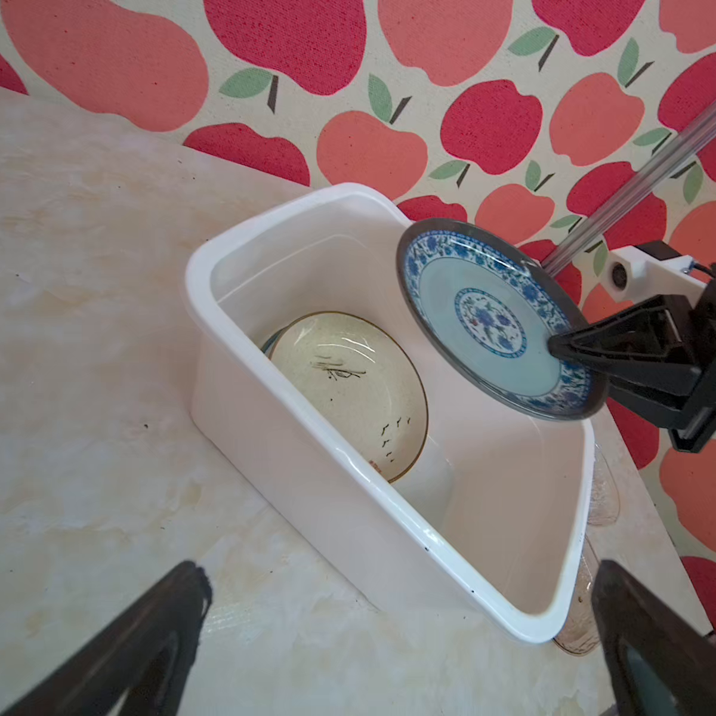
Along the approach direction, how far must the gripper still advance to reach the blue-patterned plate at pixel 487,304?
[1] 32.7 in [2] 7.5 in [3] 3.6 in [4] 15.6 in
2
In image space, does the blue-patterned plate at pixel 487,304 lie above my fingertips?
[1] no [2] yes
2
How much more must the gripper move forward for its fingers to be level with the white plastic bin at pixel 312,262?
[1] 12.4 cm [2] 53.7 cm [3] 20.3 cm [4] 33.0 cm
4
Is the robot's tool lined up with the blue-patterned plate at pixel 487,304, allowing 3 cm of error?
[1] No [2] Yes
1
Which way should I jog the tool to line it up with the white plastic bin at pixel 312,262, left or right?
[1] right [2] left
2
